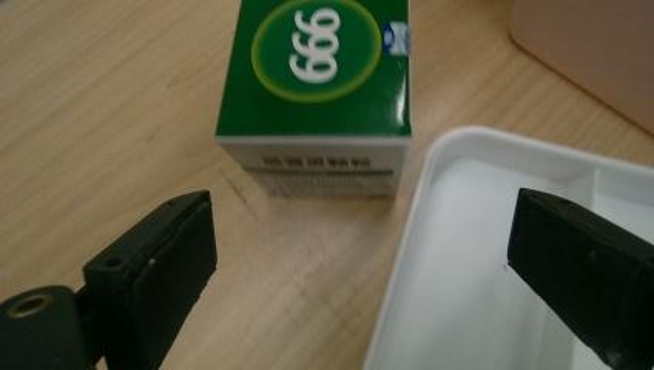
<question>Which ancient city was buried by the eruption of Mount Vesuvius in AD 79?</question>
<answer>Pompeii was buried by the eruption of Mount Vesuvius in AD 79.</answer>
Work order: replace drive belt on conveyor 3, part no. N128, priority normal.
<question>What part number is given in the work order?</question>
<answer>N128</answer>
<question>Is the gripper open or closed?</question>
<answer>Open</answer>
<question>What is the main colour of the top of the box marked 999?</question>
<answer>Green</answer>
<question>Between the carton at 316,85 and point 125,346, how far is it? I need it in centimeters.</question>
<answer>10.4 cm</answer>
<question>camera to point 3,113 distance pls
I need it in centimeters.</question>
<answer>24.7 cm</answer>
<question>Is the carton at 316,85 at less than 6 cm from the camera? Yes or no?</question>
<answer>No</answer>
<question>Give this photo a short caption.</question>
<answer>Gripper over a box and tray</answer>
<question>ok so point 73,96 and point 353,196, which one is further away from the camera in this shot</question>
<answer>Point 73,96</answer>
